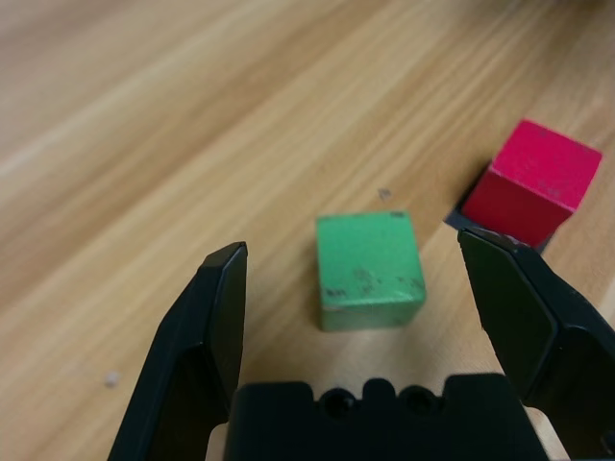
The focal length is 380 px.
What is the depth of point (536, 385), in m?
0.084
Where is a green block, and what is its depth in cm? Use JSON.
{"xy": [370, 270], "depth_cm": 14.5}
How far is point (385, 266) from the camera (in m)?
0.145
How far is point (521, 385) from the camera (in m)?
0.088
